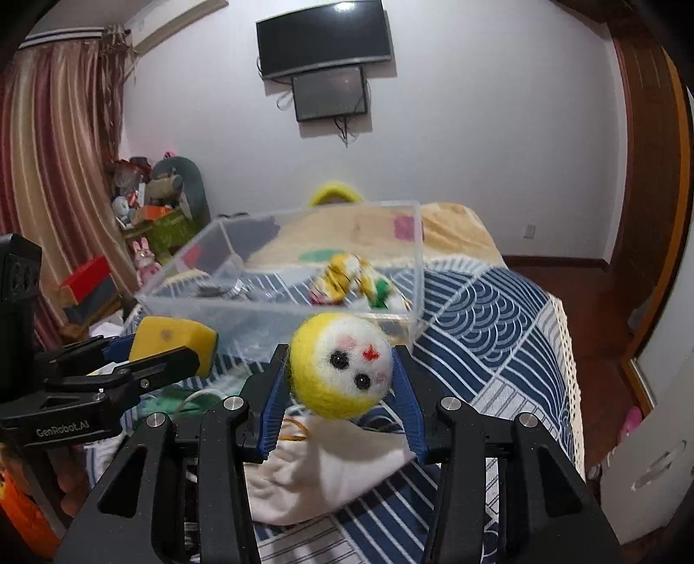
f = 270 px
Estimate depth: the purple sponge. Not in view
distance camera the sponge ~138 millimeters
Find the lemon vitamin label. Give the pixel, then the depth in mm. Not in the image
